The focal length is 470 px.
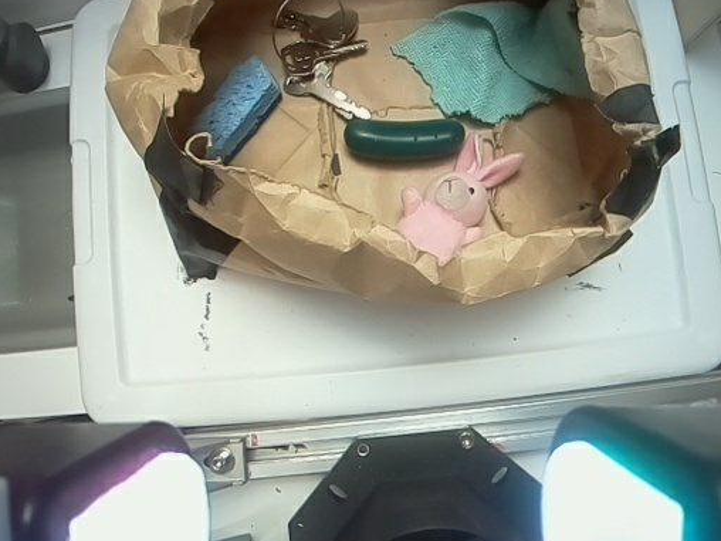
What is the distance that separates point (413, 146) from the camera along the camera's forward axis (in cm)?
28.1

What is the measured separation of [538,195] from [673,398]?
0.15m

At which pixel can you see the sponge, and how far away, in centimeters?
(241, 102), 27.5 centimeters

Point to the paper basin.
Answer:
(355, 244)

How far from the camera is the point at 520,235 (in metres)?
0.29

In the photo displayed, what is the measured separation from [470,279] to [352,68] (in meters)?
0.18

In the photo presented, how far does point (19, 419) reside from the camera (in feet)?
0.96

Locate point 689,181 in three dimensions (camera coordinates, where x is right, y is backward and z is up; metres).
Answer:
(0.213, -0.293, 0.058)

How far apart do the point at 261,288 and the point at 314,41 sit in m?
0.16

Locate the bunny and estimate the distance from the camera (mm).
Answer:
(452, 200), 264 mm

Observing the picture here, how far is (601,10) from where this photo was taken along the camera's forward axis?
198mm

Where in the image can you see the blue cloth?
[496,58]

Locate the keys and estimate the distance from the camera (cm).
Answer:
(315, 50), 29.8 cm

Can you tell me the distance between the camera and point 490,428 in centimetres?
27.7

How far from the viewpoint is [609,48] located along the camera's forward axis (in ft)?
0.65

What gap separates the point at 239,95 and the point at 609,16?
0.20 meters

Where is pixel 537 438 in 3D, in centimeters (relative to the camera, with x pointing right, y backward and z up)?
(10.6, -27.5, -10.1)

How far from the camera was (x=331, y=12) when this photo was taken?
30.1 cm

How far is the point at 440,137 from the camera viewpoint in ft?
0.92
